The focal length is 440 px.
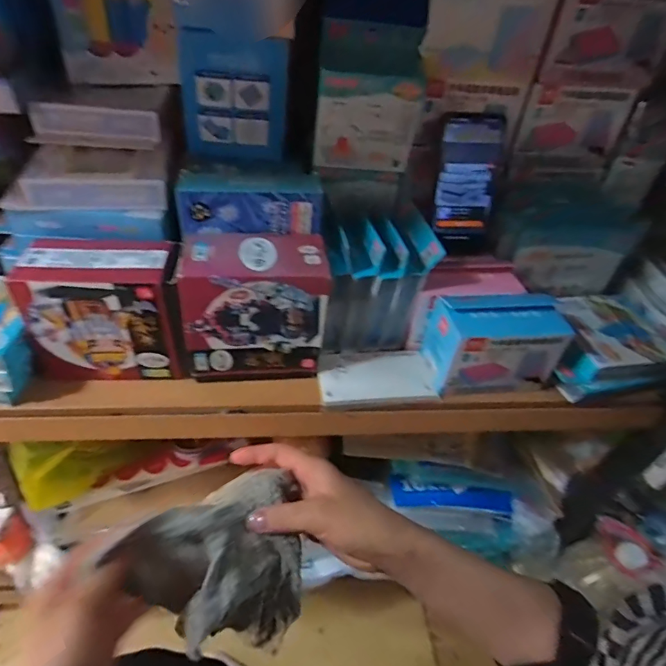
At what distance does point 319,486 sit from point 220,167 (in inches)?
14.13

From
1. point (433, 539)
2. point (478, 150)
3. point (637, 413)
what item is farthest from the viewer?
point (637, 413)

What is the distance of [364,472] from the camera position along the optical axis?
71.8cm

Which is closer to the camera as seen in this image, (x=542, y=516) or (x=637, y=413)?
(x=637, y=413)

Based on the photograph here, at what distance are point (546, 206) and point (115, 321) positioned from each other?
0.527m

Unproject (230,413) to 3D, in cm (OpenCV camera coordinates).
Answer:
(-11.4, 8.7, 48.9)

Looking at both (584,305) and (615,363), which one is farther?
(584,305)

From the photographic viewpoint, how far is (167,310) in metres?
0.422

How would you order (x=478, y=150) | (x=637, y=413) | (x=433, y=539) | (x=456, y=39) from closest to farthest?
(x=433, y=539) < (x=456, y=39) < (x=478, y=150) < (x=637, y=413)

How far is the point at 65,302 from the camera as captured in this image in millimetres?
402

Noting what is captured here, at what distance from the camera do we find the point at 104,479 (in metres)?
0.676

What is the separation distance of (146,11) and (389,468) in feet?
2.275

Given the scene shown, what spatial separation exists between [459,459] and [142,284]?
0.537 m

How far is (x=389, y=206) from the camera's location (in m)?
0.535

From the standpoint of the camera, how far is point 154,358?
0.464 metres

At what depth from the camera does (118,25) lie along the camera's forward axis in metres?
0.463

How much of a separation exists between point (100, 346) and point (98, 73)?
328mm

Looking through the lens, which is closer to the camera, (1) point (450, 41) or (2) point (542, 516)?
(1) point (450, 41)

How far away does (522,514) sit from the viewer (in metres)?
0.718

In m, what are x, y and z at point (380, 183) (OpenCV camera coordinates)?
(0.054, -0.177, 0.515)

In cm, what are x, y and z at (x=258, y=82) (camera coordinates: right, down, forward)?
(-8.0, -26.8, 44.9)

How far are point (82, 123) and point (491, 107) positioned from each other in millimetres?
446

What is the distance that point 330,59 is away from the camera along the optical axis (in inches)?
17.75
